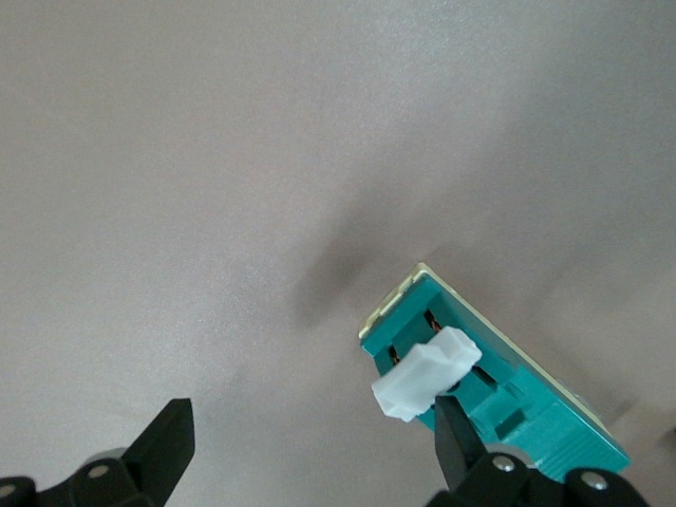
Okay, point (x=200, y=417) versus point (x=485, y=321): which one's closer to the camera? Point (x=485, y=321).
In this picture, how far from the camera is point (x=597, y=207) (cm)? 17.9 cm.
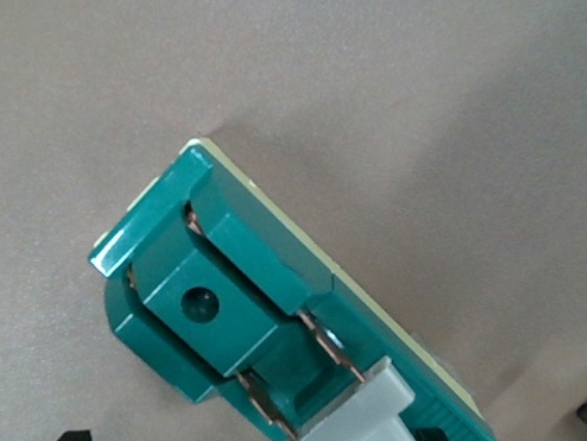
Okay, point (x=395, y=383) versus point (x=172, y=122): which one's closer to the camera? Point (x=395, y=383).
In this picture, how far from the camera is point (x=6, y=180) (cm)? 16.2 cm.
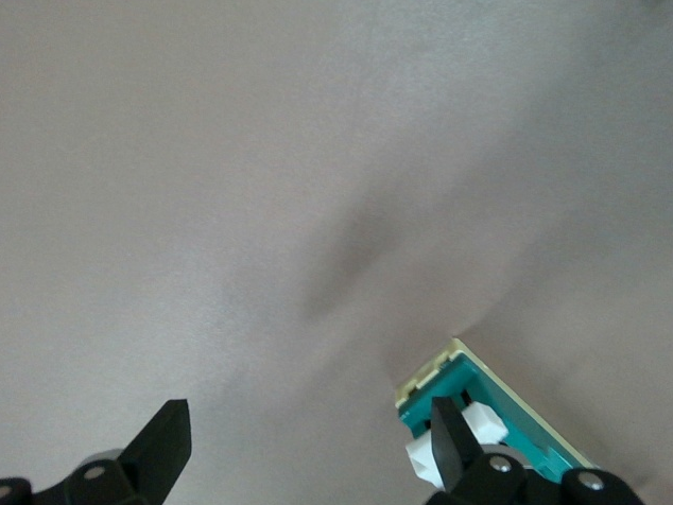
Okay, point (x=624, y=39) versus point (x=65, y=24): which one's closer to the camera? Point (x=624, y=39).
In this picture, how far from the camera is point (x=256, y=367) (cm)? 22.3 cm.
